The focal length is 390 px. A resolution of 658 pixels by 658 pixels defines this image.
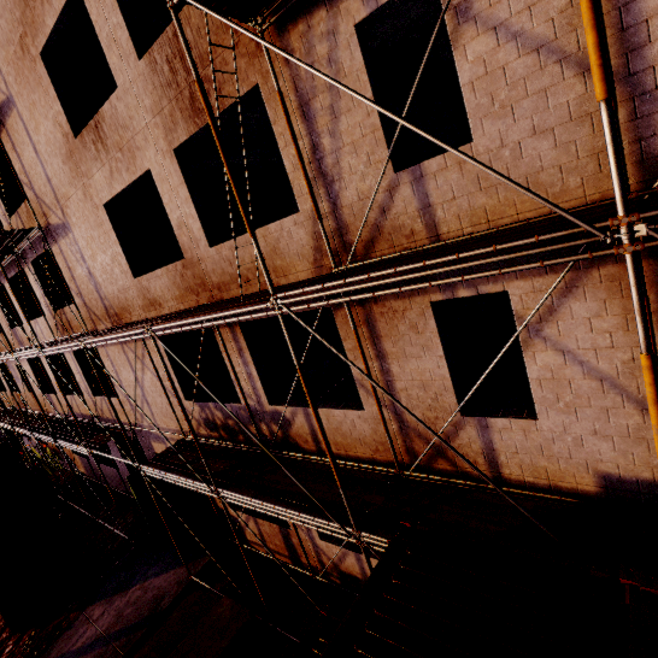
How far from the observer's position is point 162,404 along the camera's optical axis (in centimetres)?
1337

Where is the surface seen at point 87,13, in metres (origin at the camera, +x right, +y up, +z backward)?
(-6.23, 8.13, -9.72)

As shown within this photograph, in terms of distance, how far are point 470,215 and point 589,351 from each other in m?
2.32

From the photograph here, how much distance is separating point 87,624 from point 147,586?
71.9 inches

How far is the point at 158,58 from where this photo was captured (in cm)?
747

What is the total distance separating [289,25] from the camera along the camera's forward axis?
5.61 m

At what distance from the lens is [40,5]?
9148 millimetres

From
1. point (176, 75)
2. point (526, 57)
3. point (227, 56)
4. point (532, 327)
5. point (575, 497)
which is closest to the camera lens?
point (526, 57)

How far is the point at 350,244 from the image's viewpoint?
253 inches

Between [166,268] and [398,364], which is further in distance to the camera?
[166,268]

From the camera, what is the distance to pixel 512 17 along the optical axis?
13.3 ft

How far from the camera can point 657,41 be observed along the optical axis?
11.5 ft

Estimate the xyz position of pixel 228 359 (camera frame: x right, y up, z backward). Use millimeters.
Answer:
(-2440, -733, -9449)

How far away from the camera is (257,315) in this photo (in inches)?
228

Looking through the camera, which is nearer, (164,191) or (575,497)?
(575,497)

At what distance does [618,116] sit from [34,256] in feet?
61.9

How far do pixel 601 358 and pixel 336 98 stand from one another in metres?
5.13

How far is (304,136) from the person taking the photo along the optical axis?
20.3ft

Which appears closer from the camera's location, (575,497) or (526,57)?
(526,57)

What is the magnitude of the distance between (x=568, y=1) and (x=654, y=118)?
149 cm

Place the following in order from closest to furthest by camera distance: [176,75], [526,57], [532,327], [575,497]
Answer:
[526,57], [532,327], [575,497], [176,75]

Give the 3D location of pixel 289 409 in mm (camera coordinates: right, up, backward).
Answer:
(-917, -1865, -9146)

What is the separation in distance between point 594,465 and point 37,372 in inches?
973
